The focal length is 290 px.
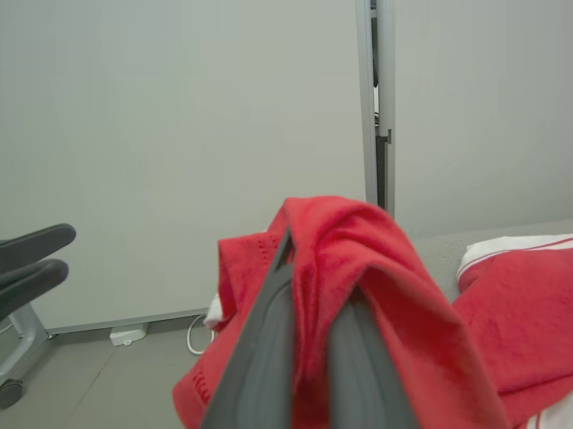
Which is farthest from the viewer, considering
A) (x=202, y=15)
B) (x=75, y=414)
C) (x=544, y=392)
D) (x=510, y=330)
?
(x=75, y=414)

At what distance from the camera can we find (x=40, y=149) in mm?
679

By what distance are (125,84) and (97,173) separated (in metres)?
0.21

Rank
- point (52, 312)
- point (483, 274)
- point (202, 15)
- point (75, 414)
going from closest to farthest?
1. point (483, 274)
2. point (202, 15)
3. point (75, 414)
4. point (52, 312)

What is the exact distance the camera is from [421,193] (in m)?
0.72

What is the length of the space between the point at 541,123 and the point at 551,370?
0.72 metres

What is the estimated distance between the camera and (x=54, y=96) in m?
0.64

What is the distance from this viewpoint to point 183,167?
69.6 centimetres

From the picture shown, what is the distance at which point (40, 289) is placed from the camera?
0.14 m

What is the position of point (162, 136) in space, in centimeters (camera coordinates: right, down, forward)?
(-27.5, -17.2, 66.9)

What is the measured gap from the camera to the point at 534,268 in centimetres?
23.9

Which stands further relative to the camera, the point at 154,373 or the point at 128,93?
the point at 154,373

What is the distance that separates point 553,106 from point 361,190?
1.661 feet

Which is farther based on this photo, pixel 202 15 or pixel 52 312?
pixel 52 312

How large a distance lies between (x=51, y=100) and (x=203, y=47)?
13.55 inches

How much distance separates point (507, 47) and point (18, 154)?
3.664 ft

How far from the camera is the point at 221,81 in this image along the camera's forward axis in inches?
24.65

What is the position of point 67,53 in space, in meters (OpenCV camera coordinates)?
(-0.444, -0.325, 0.608)

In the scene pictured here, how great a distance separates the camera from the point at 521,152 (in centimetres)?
67.6

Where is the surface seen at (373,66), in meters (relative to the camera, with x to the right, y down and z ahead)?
(0.190, -0.326, 0.622)

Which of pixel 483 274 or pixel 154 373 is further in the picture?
pixel 154 373

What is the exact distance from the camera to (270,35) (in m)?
0.59

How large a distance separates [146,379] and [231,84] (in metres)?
0.74
